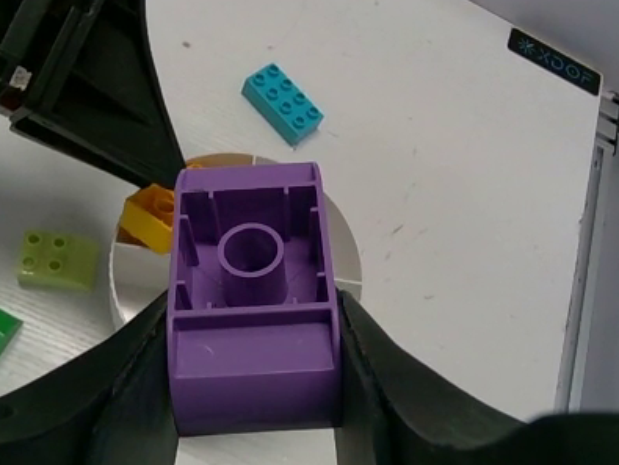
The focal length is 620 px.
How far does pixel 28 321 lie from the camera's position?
0.393 meters

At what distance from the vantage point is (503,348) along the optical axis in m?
0.495

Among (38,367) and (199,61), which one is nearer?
(38,367)

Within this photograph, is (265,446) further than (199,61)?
No

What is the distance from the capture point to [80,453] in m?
0.066

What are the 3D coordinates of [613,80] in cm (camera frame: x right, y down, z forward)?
(32.6, -16.3, 66.8)

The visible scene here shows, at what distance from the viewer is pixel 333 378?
11.3cm

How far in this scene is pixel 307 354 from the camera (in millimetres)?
114

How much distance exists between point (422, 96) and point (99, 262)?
32.6 cm

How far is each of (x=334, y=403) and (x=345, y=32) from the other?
1.667 feet

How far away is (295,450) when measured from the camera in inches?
16.33

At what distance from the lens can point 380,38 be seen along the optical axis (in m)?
0.583

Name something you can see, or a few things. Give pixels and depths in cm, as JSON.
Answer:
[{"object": "purple lego", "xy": [253, 298], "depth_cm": 12.7}]

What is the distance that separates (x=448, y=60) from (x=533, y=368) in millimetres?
298

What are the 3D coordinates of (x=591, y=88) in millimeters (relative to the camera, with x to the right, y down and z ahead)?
(294, -150, 649)

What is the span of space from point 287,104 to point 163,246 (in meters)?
0.202

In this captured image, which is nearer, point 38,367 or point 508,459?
point 508,459

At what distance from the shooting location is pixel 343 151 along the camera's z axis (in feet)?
1.710
